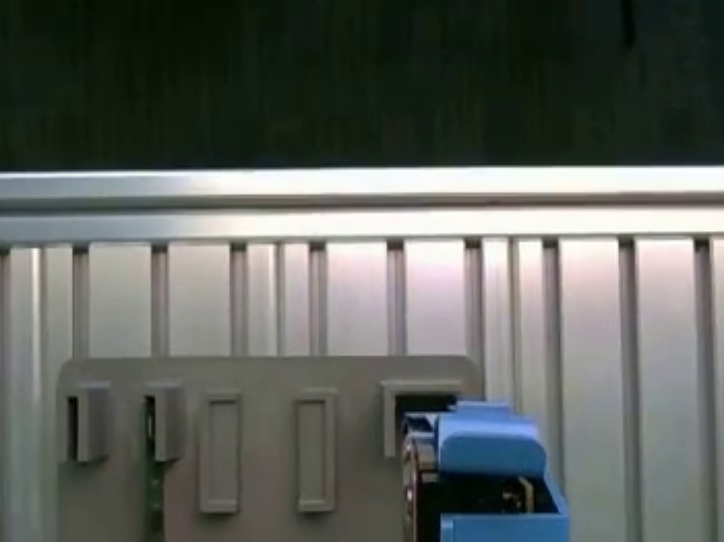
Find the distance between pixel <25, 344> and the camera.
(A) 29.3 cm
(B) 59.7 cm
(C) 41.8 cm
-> (C) 41.8 cm
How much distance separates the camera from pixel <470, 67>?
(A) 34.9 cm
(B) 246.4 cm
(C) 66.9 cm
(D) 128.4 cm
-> (D) 128.4 cm
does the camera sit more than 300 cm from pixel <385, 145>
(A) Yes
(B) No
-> (B) No
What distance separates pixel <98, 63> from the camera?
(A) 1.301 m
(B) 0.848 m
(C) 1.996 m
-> (A) 1.301 m
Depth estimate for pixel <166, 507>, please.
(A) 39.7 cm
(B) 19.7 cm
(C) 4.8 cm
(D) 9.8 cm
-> (A) 39.7 cm
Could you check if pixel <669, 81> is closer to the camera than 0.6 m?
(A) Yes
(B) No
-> (B) No
